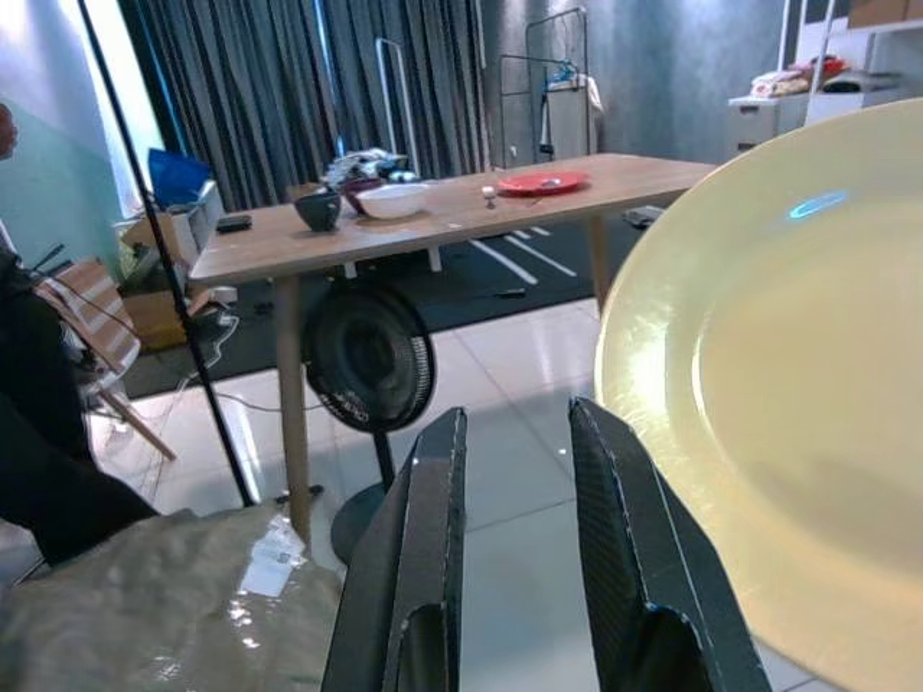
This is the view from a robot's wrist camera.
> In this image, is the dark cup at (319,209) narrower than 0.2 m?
Yep.
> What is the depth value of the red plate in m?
1.200
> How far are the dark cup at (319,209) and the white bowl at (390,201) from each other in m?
0.131
